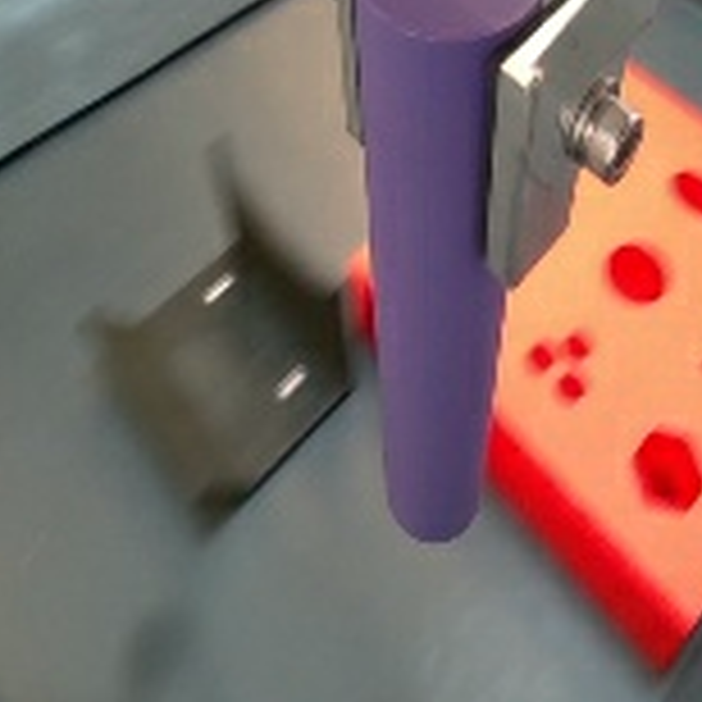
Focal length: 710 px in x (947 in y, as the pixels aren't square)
Query: Identify the one closer to the camera: the spot at (681,444) or the spot at (75,294).
Result: the spot at (681,444)
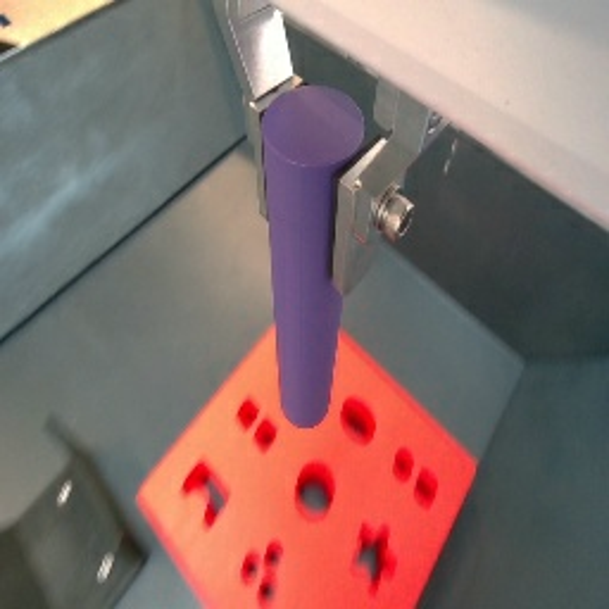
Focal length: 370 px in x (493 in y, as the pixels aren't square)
Query: Identify the one closer to the camera: the spot at (243,548) or the spot at (438,419).
Result: the spot at (243,548)
